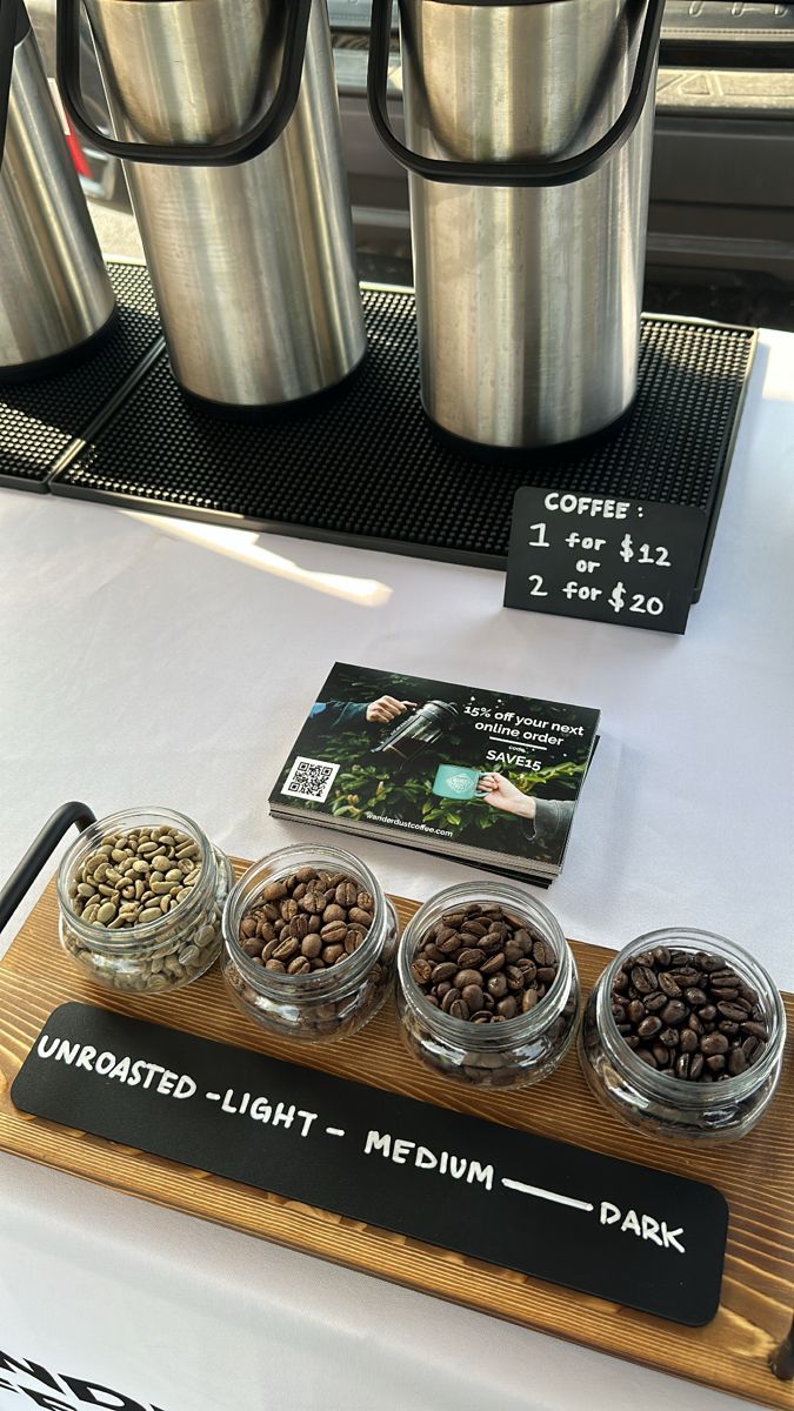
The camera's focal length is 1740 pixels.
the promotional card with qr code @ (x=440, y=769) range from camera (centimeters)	62.3
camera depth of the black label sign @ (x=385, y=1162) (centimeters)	50.1
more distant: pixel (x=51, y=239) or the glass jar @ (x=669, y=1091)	pixel (x=51, y=239)
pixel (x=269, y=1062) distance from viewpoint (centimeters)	52.5
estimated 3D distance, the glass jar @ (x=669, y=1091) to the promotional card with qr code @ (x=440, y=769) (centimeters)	17.8
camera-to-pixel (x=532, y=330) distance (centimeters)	69.3
